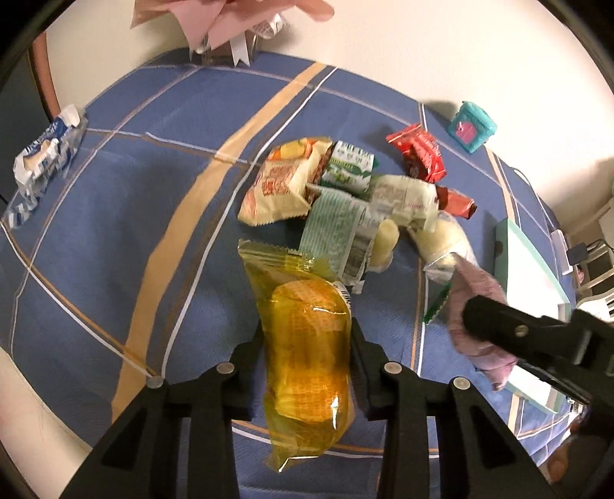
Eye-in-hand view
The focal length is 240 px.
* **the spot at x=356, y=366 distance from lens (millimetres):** 84
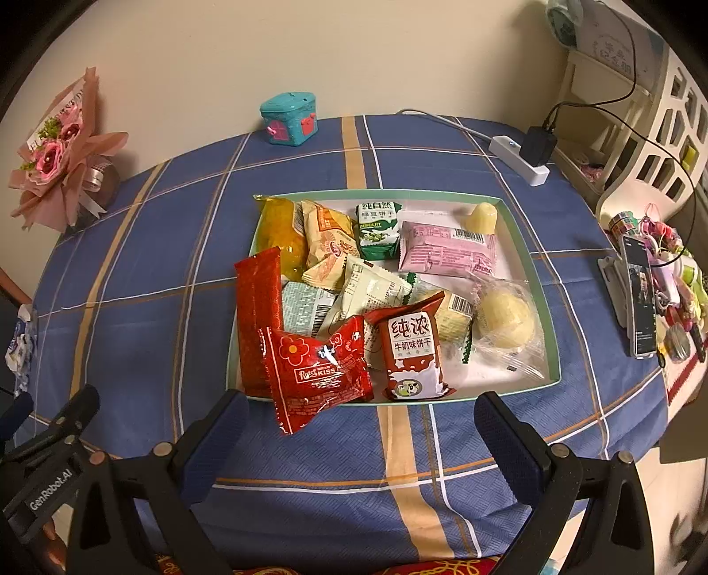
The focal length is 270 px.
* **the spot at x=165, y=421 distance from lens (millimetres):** 210
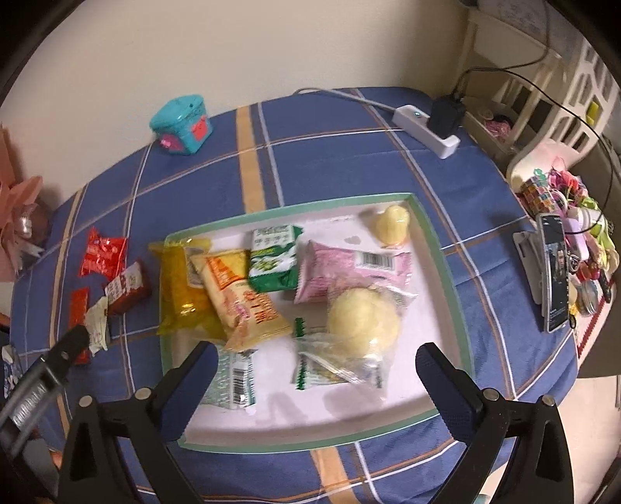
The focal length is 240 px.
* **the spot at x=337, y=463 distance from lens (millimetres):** 179
